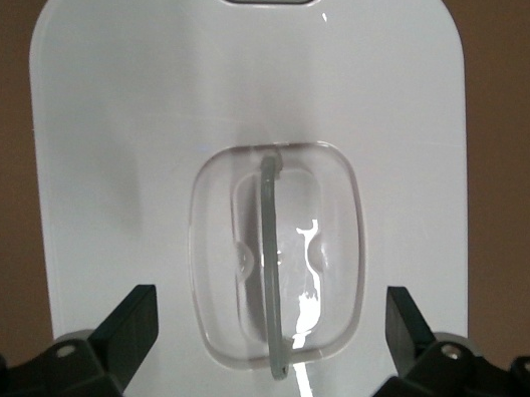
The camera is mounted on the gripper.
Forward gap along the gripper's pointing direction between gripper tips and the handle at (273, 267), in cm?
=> 4.3 centimeters
